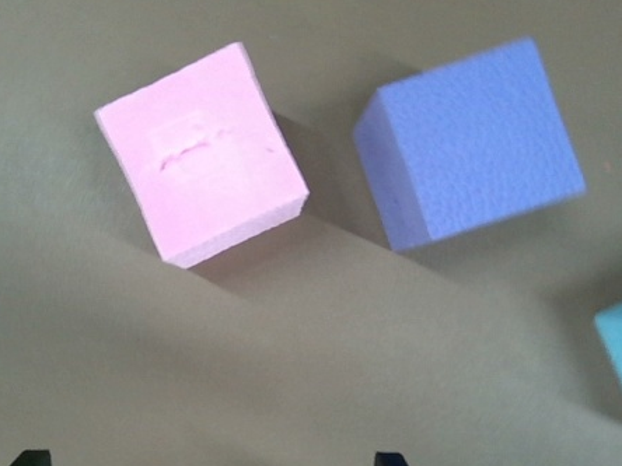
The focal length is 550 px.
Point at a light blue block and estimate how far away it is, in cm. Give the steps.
Pixel: (464, 149)
Opposite edges: (369, 178), (558, 114)
Size in the image = √((558 - 369)² + (178 - 114)²) = 200 px
Actual size ≈ 7.7 cm
Distance from the camera = focal length · actual size / size in the image = 550 · 7.7 / 200 = 21.2 cm
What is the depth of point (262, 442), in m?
0.256
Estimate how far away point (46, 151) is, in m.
0.262
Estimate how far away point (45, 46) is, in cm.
26.4
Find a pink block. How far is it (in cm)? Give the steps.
Pixel: (196, 142)
Opposite edges: (133, 191), (275, 125)
Size in the image = √((275 - 133)² + (191 - 125)²) = 157 px
Actual size ≈ 5.8 cm
Distance from the camera = focal length · actual size / size in the image = 550 · 5.8 / 157 = 20.3 cm
